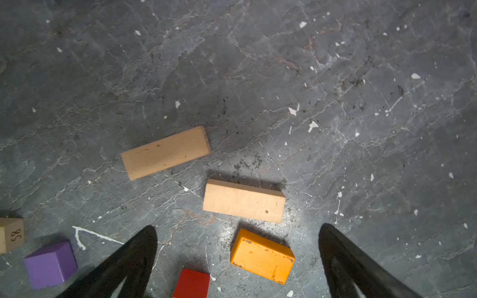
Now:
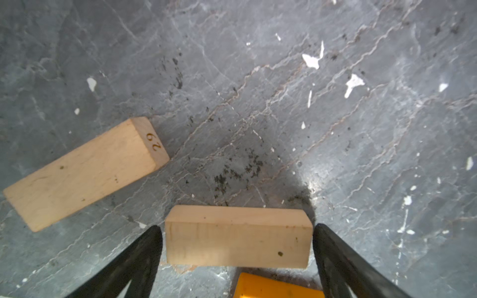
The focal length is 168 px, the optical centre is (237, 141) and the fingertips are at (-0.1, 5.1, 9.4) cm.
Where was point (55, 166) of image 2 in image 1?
[155, 144]
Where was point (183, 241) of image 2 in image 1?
[214, 196]
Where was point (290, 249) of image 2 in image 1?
[272, 209]
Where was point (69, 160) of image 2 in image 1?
[163, 142]
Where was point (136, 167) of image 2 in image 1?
[198, 151]
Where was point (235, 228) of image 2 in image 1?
[244, 192]
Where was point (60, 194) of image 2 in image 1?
[153, 159]
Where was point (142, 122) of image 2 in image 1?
[203, 128]
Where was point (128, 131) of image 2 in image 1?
[198, 132]
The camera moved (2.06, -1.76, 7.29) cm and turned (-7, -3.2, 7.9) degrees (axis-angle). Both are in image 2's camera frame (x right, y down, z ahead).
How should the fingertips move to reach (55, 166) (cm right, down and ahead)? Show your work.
Same point in image 1: (155, 144)
Lens distortion: small
Corrected for the turn = (155, 144) rotated by (7, 3.2, -7.9) degrees = (166, 134)
Disparity in x = 166 - 55 = 111 px
Pixels from centre = 166 - 237 = -71 px
Depth = (focal length * move right - pixels from centre * move ahead) / disparity = (168 * 2.06 - (-71) * 7.29) / 111 = (346.08 - (-517.59)) / 111 = 863.67 / 111 = 7.8 cm
Right of the camera = (x - centre x) * depth / focal length = (55 - 237) * 7.8 / 168 = -8.4 cm
Down from the camera = (y - centre y) * depth / focal length = (166 - 141) * 7.8 / 168 = 1.2 cm
Offset = (right, down, depth) - fingertips = (-8.4, 1.2, 7.8) - (-0.1, 5.1, 9.4) = (-8.3, -3.9, -1.6) cm
Would the fingertips close on that exact spot? no
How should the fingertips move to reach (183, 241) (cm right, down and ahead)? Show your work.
Same point in image 1: (214, 196)
Lens distortion: small
Corrected for the turn = (214, 196) rotated by (7, 3.2, -7.9) degrees = (230, 176)
Disparity in y = 176 - 241 = -65 px
Pixels from centre = 176 - 141 = 35 px
Depth = (focal length * move down - pixels from centre * move ahead) / disparity = (168 * (-1.76) - 35 * 7.29) / (-65) = (-295.68 - 255.15) / (-65) = -550.83 / (-65) = 8.5 cm
Right of the camera ~ -2.8 cm
Down from the camera ~ 4.8 cm
Offset = (right, down, depth) - fingertips = (-2.8, 4.8, 8.5) - (-0.1, 5.1, 9.4) = (-2.7, -0.3, -0.9) cm
Would the fingertips close on that exact spot? maybe
